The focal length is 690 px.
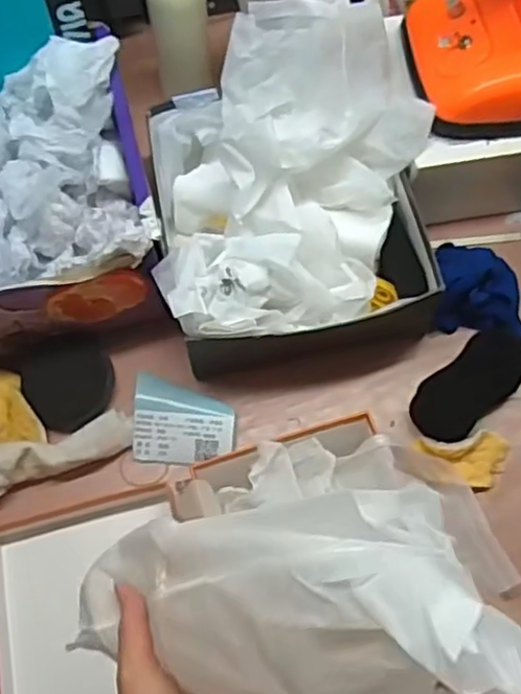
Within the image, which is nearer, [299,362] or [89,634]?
[89,634]

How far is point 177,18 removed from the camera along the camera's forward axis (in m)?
0.770

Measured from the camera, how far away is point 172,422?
0.690 metres

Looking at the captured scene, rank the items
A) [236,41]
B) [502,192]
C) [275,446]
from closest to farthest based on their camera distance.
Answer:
[275,446] < [236,41] < [502,192]

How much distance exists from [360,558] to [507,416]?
1.404ft

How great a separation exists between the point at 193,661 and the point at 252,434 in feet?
1.069

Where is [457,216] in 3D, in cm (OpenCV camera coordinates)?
(25.3, -16.7, 88.8)

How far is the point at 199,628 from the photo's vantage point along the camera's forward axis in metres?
0.385

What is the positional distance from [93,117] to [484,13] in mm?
409

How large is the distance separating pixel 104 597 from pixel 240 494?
0.181 meters

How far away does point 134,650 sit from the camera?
1.363ft

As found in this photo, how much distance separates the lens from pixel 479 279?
2.284 ft

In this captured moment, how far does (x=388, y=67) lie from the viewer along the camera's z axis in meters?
0.756

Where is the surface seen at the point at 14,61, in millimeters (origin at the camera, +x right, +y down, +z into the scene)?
(-260, -302, 724)

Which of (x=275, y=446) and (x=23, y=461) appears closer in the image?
(x=275, y=446)

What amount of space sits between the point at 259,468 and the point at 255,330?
0.126m

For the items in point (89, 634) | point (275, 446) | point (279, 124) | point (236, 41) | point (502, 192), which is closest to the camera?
point (89, 634)

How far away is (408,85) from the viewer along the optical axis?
74.1cm

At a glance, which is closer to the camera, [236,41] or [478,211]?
[236,41]

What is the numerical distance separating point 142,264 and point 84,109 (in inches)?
7.23

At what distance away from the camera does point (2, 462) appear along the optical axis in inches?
25.93

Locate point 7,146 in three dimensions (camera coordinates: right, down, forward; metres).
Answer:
(-0.258, -0.204, 0.702)

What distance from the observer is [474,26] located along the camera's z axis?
0.690m
